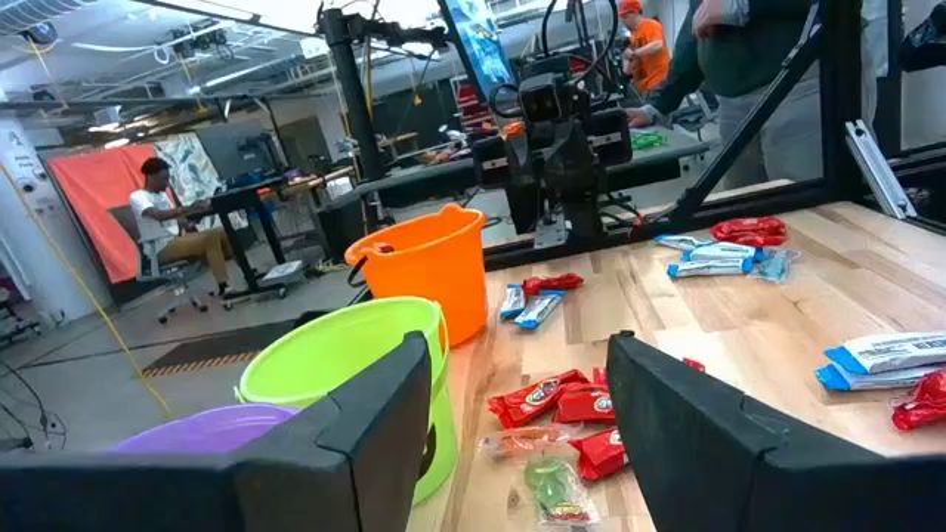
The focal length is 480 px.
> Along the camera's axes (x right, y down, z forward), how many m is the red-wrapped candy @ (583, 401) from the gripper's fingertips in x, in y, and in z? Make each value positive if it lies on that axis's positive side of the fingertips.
[0.072, 0.082, 0.261]
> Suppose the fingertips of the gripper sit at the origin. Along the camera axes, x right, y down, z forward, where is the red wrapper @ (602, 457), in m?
[0.073, 0.104, 0.206]
